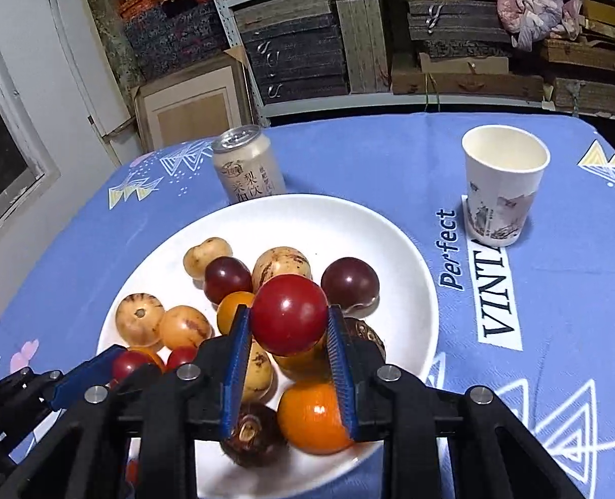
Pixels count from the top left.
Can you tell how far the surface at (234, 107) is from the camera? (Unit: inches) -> 45.4 inches
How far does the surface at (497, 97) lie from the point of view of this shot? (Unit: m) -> 0.916 metres
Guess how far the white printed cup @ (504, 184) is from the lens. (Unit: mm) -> 187 millimetres
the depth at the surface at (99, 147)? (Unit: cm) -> 118.7 centimetres
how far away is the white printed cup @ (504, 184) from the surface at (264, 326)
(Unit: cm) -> 18.8 centimetres
